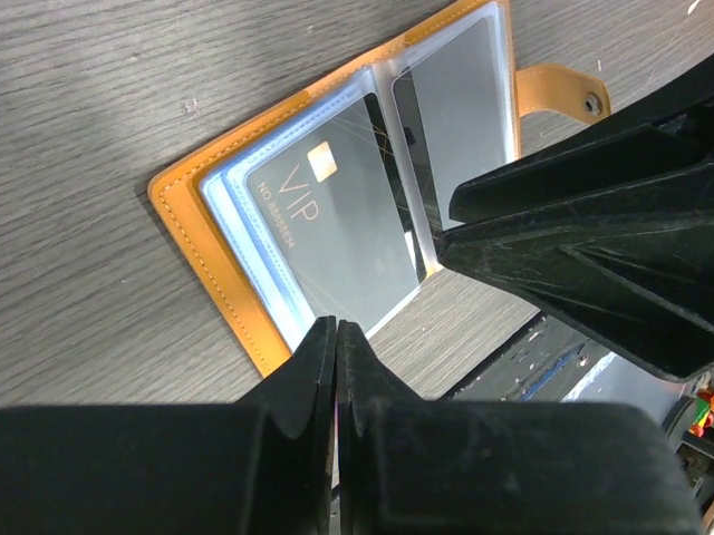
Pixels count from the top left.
How far back from the lens is the point at [571, 308]?
Approx. 6.0 inches
What distance separates the point at [654, 157] from the camera?
Approx. 5.5 inches
Next, the distance between the point at [492, 161] and the point at [234, 441].
Approx. 8.0 inches
Estimate how far from the lens the point at [321, 261] is.
Approx. 6.7 inches
